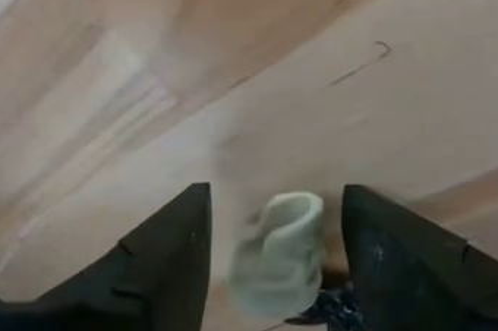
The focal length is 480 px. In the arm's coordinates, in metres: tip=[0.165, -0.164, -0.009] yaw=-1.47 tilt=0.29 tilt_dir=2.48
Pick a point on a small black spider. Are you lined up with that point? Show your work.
Small black spider: pixel (337, 311)
Going straight down, the gripper lands at: (280, 200)
Error right in the picture ~ 0.017 m
Error up in the picture ~ -0.032 m
Picture right, in the arm's axes = (cos(yaw), sin(yaw)) = (cos(-1.47), sin(-1.47)) = (0.101, -0.995)
Picture up, in the arm's axes = (-sin(yaw), cos(yaw)) = (0.995, 0.101)
Move = error right * picture right + error up * picture up = 0.017 * (0.101, -0.995) + (-0.032) * (0.995, 0.101) = (-0.030, -0.020) m
New position = tip + move = (0.165, -0.164) + (-0.030, -0.020) = (0.135, -0.184) m
Distance to move = sqrt((-0.030)**2 + (-0.020)**2) = 0.036 m
Lined up (within 0.02 m)? 0.036 >= 0.02, so no
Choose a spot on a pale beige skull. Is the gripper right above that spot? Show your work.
Pale beige skull: pixel (279, 252)
Going straight down, the gripper lands at: (280, 200)
Error right in the picture ~ 0.001 m
Error up in the picture ~ -0.009 m
Picture right, in the arm's axes = (cos(yaw), sin(yaw)) = (cos(-1.47), sin(-1.47)) = (0.101, -0.995)
Picture up, in the arm's axes = (-sin(yaw), cos(yaw)) = (0.995, 0.101)
Move = error right * picture right + error up * picture up = 0.001 * (0.101, -0.995) + (-0.009) * (0.995, 0.101) = (-0.009, -0.002) m
New position = tip + move = (0.165, -0.164) + (-0.009, -0.002) = (0.156, -0.166) m
Distance to move = sqrt((-0.009)**2 + (-0.002)**2) = 0.009 m
Lined up (within 0.02 m)? 0.009 < 0.02, so yes
